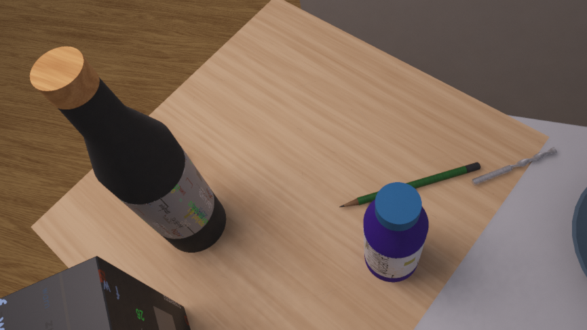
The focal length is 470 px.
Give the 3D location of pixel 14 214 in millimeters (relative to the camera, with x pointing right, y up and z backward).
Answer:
(-911, -161, -1539)

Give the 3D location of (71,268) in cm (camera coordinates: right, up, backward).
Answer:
(-13.2, -6.2, -28.2)

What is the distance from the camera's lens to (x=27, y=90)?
1792 mm

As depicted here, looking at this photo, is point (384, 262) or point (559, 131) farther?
point (559, 131)

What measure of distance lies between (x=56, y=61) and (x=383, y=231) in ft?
0.738

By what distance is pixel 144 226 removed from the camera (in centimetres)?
46.0

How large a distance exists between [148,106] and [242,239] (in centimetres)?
134.5

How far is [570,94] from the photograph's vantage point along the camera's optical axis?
0.856 meters

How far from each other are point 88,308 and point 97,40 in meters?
1.816

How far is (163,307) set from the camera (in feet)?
1.187

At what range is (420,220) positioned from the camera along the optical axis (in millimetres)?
323

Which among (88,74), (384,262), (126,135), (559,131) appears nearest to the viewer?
(88,74)

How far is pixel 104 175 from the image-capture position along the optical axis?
314 mm

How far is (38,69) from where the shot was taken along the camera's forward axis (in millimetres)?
254

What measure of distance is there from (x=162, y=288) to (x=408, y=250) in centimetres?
22.8

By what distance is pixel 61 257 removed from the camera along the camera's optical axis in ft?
1.500

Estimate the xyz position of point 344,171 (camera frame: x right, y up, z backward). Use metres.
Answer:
(0.049, -0.007, -0.457)

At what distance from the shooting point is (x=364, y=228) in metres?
0.341

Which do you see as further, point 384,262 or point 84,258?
point 84,258

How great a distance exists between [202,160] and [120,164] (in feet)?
0.604

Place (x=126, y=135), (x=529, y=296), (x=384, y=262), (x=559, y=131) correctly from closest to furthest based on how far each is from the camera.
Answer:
(x=126, y=135), (x=384, y=262), (x=529, y=296), (x=559, y=131)

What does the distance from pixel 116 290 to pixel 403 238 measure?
0.615 feet

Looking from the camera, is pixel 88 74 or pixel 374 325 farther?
pixel 374 325
